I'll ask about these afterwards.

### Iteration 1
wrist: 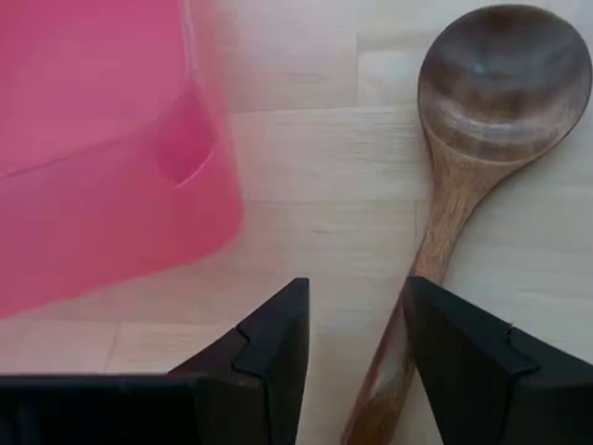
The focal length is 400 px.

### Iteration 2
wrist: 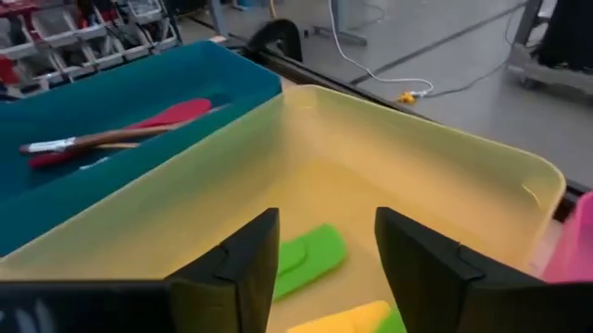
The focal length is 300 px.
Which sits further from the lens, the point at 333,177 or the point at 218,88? The point at 218,88.
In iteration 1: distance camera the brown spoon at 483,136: 128 mm.
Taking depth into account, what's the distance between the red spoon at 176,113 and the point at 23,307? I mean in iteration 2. 343 mm.
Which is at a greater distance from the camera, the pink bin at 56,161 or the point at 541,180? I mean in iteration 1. The pink bin at 56,161.
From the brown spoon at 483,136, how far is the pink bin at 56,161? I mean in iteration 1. 172 mm.
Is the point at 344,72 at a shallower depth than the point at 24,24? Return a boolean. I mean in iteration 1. True
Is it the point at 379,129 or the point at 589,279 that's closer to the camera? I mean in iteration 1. The point at 589,279.
